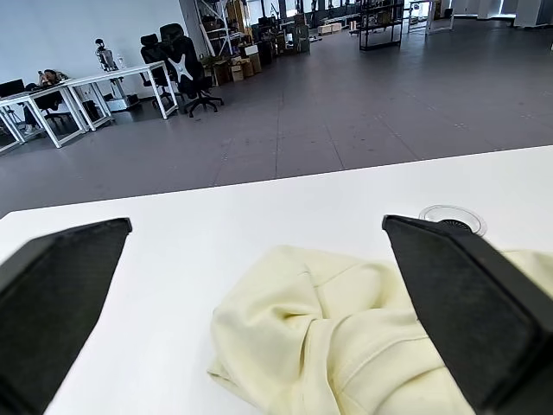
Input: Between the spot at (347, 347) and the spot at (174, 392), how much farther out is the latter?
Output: The front-to-back separation from the spot at (347, 347) back to the spot at (174, 392) is 3.1 cm.
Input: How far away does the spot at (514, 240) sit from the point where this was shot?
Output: The picture puts the spot at (514, 240) at a depth of 27.1 cm.
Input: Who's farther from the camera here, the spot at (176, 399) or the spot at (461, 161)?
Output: From the camera's viewpoint, the farther of the spot at (176, 399) and the spot at (461, 161) is the spot at (461, 161).
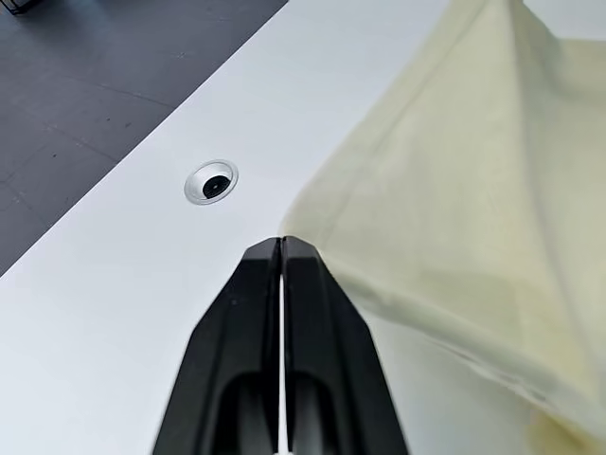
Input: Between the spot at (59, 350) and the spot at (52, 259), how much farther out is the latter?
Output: The front-to-back separation from the spot at (59, 350) back to the spot at (52, 259) is 6.8 cm.
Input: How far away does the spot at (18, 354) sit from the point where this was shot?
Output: The picture puts the spot at (18, 354) at a depth of 26.6 cm.
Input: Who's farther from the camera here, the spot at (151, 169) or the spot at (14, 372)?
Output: From the camera's viewpoint, the farther of the spot at (151, 169) and the spot at (14, 372) is the spot at (151, 169).
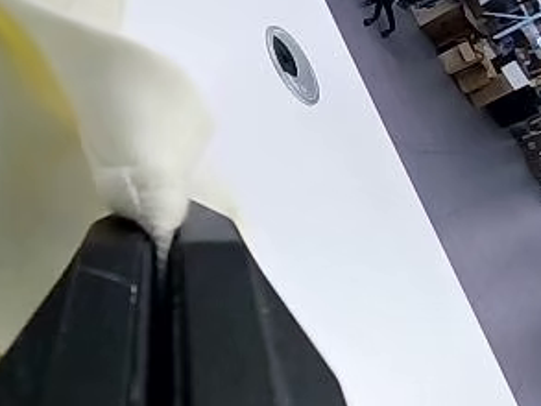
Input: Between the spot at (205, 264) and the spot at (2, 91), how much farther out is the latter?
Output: The front-to-back separation from the spot at (205, 264) back to the spot at (2, 91) is 2.8 cm.
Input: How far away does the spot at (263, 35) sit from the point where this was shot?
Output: The picture puts the spot at (263, 35) at a depth of 35.3 cm.
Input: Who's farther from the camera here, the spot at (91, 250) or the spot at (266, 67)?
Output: From the camera's viewpoint, the farther of the spot at (91, 250) and the spot at (266, 67) is the spot at (266, 67).
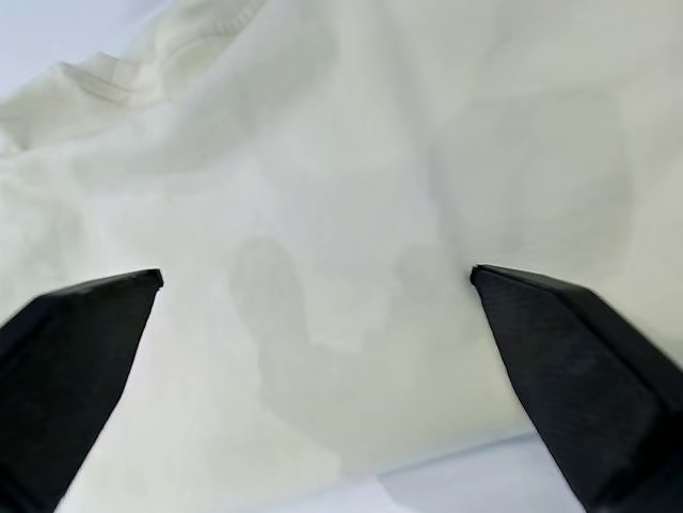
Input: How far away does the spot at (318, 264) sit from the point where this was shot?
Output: The picture puts the spot at (318, 264) at a depth of 11.8 cm.
